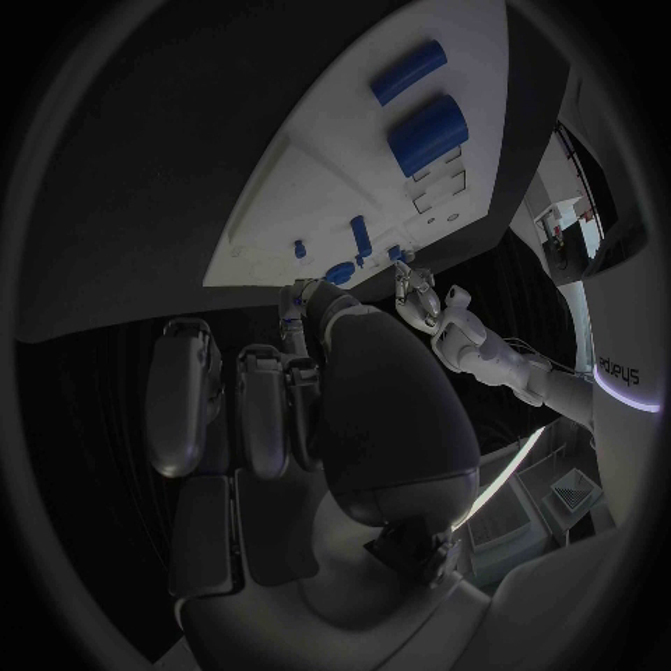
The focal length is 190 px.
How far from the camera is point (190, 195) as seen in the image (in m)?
0.110

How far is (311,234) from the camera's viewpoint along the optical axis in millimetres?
196

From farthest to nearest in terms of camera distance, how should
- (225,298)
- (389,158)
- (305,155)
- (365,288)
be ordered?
1. (365,288)
2. (225,298)
3. (389,158)
4. (305,155)

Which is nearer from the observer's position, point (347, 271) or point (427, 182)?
point (427, 182)

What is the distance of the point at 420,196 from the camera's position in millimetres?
172

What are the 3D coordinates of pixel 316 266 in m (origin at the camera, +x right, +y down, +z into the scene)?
(-0.023, -0.091, 0.307)

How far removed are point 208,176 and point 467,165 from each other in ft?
0.860

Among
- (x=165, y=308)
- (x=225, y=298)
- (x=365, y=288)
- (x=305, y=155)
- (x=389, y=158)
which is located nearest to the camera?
(x=305, y=155)

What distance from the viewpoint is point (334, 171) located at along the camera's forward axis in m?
0.131

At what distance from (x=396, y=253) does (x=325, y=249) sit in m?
0.146

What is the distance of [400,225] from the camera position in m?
0.260

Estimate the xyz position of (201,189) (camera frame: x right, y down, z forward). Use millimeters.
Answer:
(-101, -91, 111)

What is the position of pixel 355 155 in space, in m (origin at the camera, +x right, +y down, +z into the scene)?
(0.021, -0.118, 0.129)

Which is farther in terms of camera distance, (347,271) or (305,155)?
(347,271)

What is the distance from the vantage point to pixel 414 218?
247 mm

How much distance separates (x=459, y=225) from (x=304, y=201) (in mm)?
325

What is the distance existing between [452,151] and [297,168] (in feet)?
0.470

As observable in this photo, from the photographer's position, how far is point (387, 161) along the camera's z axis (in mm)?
141

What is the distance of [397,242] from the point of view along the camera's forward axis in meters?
0.313

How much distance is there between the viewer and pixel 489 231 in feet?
1.252

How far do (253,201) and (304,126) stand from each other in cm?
5.8

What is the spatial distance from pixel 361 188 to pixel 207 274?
0.200 meters

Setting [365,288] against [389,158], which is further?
[365,288]
